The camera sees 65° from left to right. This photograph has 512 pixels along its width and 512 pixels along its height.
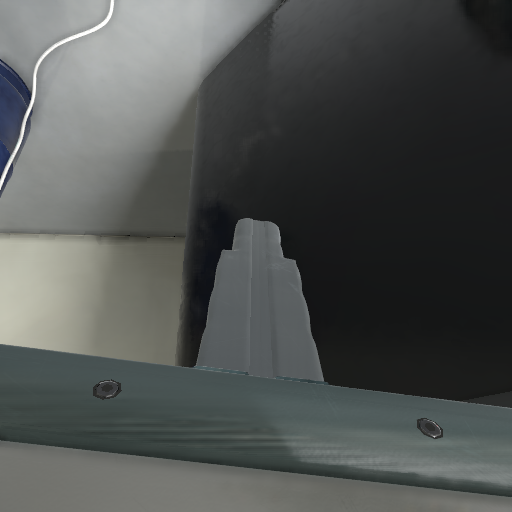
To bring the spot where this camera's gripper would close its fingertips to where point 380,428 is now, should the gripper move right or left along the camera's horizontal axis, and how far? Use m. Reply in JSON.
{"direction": "right", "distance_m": 0.023}

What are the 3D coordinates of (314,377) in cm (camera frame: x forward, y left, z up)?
(9.7, -1.4, -3.0)

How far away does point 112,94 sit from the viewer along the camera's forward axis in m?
1.159

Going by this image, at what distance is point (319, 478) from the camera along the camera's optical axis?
0.060 meters

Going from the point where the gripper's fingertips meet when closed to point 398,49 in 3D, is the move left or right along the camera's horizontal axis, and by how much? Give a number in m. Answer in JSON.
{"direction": "right", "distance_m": 0.215}

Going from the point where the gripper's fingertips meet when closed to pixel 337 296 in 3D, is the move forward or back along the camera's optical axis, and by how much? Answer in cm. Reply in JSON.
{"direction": "forward", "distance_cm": 26.9}

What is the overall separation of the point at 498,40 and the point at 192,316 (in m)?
0.576

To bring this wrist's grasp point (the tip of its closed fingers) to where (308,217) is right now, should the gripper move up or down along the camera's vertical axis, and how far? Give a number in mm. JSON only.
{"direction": "up", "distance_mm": 47}

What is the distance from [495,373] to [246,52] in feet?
2.905

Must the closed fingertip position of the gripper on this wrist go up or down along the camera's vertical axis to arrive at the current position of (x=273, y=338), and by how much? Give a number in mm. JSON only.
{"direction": "down", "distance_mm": 30}

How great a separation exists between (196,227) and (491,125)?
51.8cm

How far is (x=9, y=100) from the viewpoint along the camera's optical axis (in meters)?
1.031

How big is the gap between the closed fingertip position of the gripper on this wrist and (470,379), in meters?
0.261

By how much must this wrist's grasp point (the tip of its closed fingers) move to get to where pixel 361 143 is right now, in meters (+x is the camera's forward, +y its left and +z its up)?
(0.353, -0.149, 0.151)

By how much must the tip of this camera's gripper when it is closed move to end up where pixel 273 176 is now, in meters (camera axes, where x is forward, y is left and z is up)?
(0.460, -0.030, 0.126)

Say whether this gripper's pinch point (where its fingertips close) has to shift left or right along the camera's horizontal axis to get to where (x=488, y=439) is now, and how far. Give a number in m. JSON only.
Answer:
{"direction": "right", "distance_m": 0.043}

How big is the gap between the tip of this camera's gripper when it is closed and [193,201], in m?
0.655

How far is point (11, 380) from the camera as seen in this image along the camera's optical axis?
0.223ft

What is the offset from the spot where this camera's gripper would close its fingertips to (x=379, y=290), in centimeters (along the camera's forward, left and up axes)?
(23.5, -13.8, -4.6)

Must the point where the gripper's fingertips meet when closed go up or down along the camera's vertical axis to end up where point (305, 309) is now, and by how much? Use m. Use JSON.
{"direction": "down", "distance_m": 0.025}
